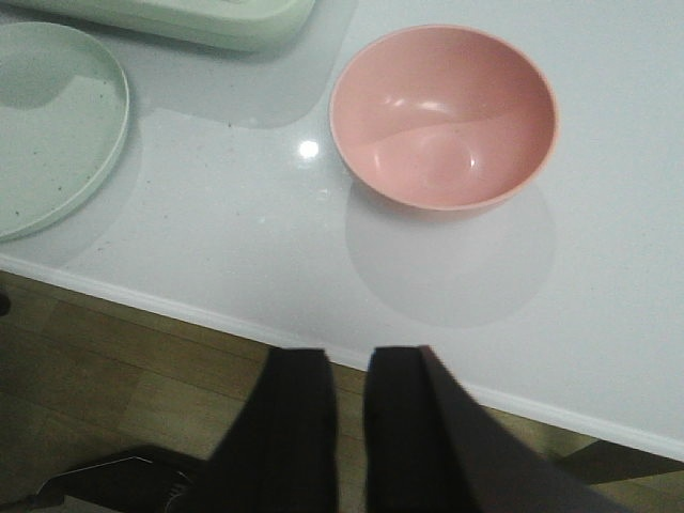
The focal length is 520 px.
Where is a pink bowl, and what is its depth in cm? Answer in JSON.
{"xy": [442, 112], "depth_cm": 37.0}
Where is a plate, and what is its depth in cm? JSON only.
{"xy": [65, 96], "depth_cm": 39.3}
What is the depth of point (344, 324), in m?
0.33
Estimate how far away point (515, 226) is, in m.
0.35
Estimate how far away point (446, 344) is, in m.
0.32
